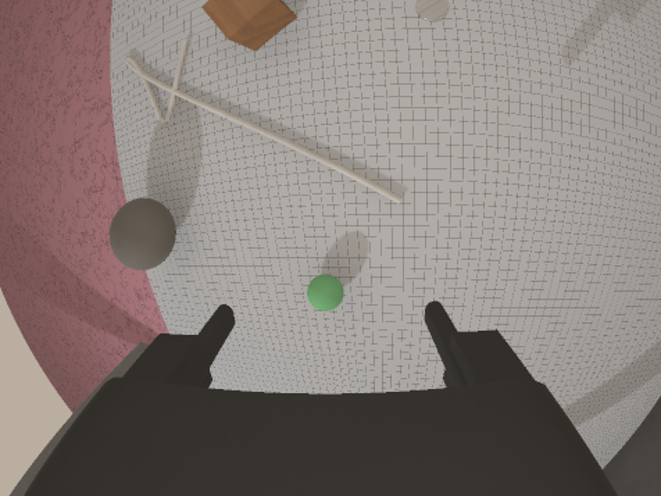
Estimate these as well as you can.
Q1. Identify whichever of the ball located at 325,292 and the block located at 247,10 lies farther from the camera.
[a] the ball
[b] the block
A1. [a]

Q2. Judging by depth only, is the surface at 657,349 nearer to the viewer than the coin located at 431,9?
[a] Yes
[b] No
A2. [b]

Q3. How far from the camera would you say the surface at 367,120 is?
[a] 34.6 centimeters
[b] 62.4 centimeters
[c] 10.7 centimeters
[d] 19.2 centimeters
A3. [d]

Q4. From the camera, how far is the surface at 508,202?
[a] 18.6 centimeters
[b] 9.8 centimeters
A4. [a]

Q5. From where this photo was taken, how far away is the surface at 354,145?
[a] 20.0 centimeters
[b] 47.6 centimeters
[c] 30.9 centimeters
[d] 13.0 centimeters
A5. [a]

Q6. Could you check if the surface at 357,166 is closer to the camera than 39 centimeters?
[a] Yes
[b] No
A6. [a]

